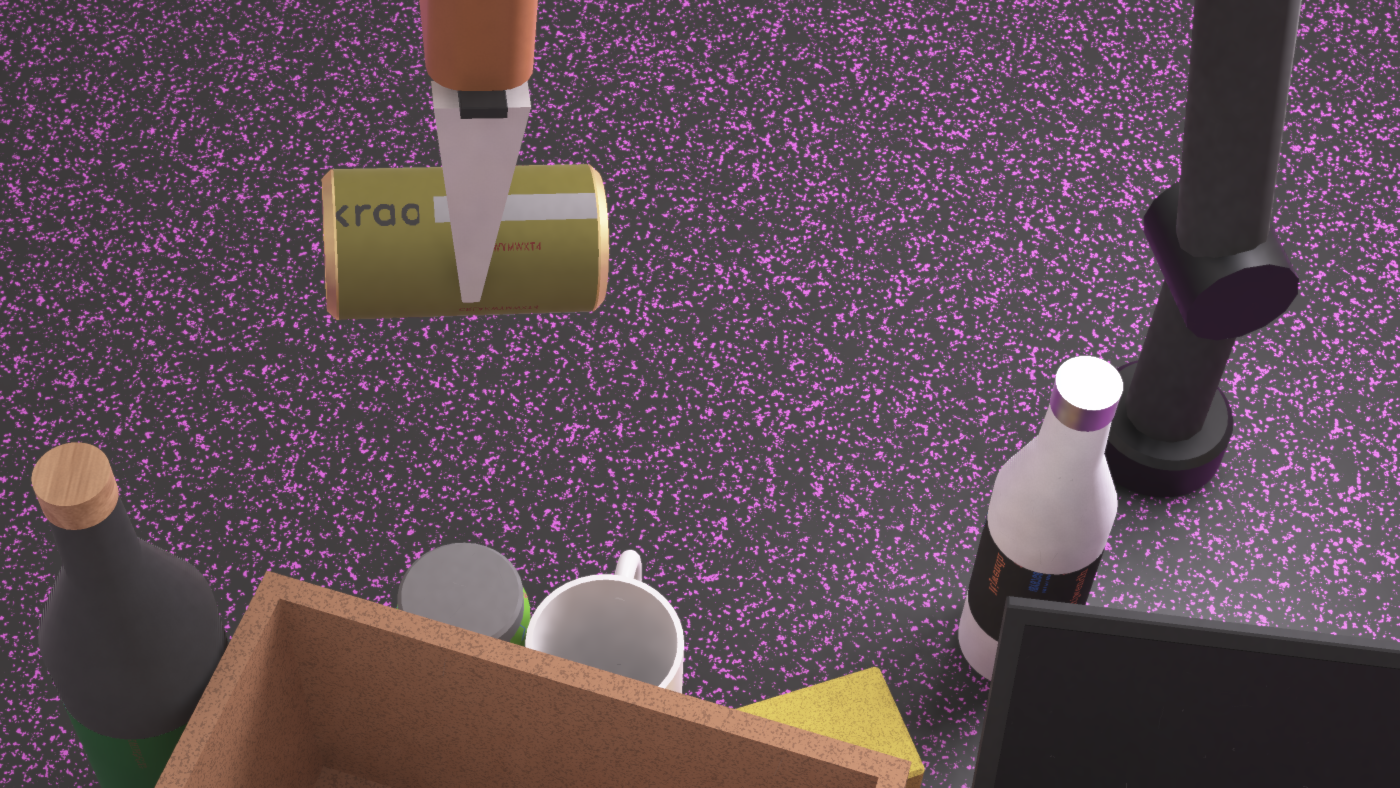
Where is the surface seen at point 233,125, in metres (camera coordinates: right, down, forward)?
(-0.297, -0.171, 1.341)

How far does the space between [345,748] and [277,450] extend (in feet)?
0.701

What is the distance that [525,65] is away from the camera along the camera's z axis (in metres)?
0.807

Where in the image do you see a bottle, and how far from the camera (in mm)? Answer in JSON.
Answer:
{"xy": [120, 624], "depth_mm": 874}

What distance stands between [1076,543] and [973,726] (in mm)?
147

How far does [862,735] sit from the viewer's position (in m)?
1.064

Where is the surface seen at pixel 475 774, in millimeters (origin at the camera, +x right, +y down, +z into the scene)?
(-109, 185, 1026)

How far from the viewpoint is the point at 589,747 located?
96.3 centimetres

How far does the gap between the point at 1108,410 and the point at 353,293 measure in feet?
1.108

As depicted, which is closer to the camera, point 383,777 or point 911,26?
point 383,777

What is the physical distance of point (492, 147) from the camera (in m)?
0.830

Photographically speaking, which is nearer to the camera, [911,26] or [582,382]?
[582,382]

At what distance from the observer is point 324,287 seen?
1265 mm

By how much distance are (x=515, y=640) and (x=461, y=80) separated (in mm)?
328

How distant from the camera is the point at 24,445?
3.911ft

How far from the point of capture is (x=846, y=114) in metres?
1.361

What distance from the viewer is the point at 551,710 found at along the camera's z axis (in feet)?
3.102

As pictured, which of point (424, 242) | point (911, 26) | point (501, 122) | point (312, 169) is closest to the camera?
point (501, 122)
